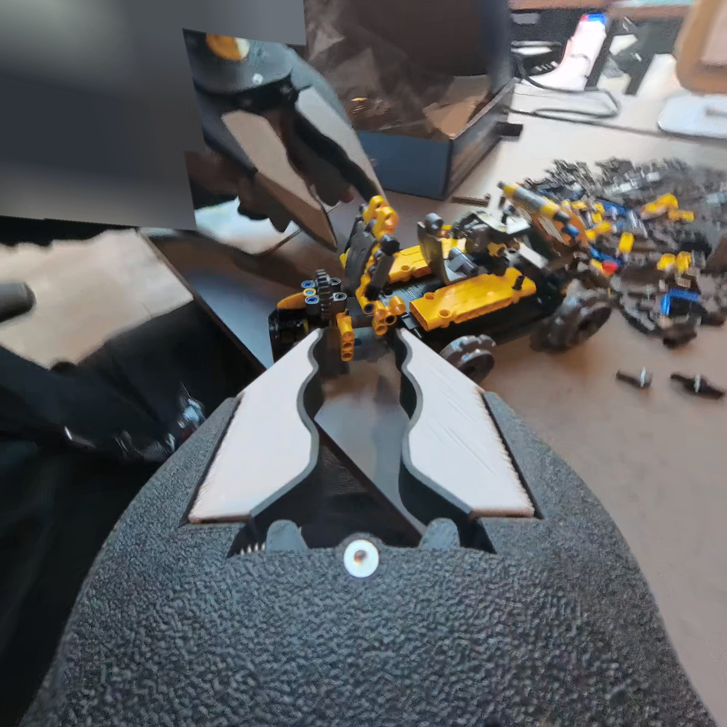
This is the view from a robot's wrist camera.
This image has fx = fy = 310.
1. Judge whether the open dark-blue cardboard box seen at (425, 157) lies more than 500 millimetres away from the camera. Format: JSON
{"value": false}
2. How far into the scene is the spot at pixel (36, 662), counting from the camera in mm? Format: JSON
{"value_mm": 134}
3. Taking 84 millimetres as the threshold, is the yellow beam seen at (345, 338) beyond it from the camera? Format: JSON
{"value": true}
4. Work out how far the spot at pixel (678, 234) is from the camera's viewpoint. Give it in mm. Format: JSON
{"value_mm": 251}
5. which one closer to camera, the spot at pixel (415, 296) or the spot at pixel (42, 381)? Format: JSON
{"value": "spot at pixel (415, 296)"}
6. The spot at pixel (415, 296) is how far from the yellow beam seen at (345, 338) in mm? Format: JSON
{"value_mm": 50}
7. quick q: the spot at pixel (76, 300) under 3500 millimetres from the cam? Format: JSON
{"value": true}
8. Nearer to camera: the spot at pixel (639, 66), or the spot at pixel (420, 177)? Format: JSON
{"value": "spot at pixel (420, 177)"}
